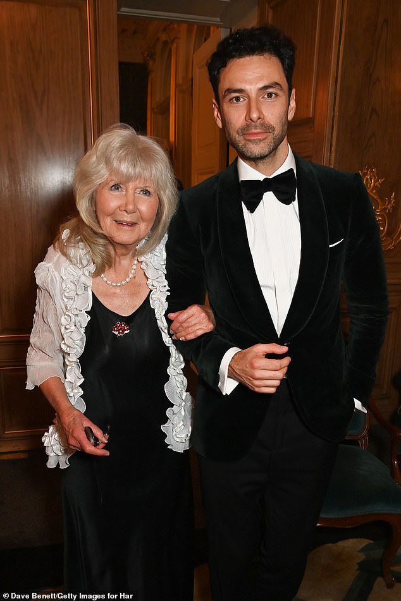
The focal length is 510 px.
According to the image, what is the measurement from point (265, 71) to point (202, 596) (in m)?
2.09

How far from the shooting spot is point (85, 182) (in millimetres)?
1583

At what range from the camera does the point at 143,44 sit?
26.1 ft

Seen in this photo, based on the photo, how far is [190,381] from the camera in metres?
4.91

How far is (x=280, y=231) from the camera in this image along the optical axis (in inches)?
61.8

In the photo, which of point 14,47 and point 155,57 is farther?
point 155,57

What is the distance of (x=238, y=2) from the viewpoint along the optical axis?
3783mm

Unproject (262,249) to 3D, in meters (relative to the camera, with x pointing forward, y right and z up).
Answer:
(1.56, 0.19, 0.15)

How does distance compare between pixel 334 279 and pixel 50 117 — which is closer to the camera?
pixel 334 279

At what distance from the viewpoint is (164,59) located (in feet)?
23.8

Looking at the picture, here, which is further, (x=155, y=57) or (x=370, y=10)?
(x=155, y=57)

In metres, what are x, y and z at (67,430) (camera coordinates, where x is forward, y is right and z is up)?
(1.54, -0.40, -0.39)

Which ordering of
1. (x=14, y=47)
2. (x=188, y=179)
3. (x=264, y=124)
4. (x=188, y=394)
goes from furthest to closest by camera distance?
(x=188, y=179), (x=14, y=47), (x=188, y=394), (x=264, y=124)

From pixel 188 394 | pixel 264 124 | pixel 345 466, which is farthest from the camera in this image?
pixel 345 466

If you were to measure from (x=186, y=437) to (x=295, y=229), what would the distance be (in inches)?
30.7

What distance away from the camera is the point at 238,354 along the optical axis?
1.45 meters

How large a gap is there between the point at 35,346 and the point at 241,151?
3.00 feet

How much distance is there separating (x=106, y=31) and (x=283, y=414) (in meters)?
2.75

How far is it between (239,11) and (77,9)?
133cm

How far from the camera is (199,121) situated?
16.4 feet

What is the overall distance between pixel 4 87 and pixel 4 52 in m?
0.20

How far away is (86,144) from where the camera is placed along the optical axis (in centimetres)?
337

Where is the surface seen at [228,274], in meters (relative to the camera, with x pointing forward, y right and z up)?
(1.53, 0.08, 0.08)
